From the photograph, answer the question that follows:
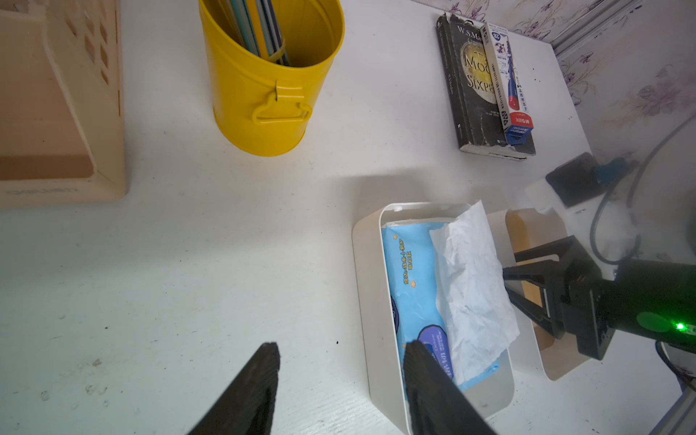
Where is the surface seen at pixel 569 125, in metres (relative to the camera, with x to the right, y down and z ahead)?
(0.471, -0.174, 0.508)

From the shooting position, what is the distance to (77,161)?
0.182m

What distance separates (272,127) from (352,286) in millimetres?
160

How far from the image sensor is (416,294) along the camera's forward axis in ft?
0.681

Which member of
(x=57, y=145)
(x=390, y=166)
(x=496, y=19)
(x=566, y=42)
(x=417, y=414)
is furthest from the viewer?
(x=566, y=42)

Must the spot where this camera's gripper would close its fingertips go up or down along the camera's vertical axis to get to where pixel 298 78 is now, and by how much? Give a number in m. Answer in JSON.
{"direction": "up", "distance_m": 0.131}

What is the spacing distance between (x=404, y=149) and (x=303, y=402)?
0.280 m

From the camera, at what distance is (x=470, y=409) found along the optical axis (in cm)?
6.1

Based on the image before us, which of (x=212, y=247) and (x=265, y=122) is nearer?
(x=265, y=122)

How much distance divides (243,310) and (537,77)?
664 mm

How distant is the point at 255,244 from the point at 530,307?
26.8 cm

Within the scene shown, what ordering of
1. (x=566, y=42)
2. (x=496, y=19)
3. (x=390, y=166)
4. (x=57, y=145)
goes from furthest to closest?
(x=566, y=42), (x=496, y=19), (x=390, y=166), (x=57, y=145)

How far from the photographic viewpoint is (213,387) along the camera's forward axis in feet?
0.616

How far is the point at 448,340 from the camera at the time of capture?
206 millimetres

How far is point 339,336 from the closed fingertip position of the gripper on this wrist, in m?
0.150

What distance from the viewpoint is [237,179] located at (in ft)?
0.754

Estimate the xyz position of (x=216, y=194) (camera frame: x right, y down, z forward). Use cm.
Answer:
(-11.5, -1.7, 22.0)

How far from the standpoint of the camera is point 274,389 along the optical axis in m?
0.090

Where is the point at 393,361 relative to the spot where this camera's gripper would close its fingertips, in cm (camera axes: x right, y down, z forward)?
(3.9, 5.8, 9.7)

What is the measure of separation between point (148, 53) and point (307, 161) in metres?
0.169

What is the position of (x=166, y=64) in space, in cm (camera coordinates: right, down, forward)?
(-16.6, -13.2, 22.8)

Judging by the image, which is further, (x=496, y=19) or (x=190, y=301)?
(x=496, y=19)

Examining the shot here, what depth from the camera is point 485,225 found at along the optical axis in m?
0.228

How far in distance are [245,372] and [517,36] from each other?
27.98 inches

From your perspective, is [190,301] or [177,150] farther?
[177,150]

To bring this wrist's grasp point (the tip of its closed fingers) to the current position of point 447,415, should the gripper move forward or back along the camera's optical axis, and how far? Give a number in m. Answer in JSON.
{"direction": "back", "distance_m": 0.035}

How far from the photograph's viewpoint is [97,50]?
173 millimetres
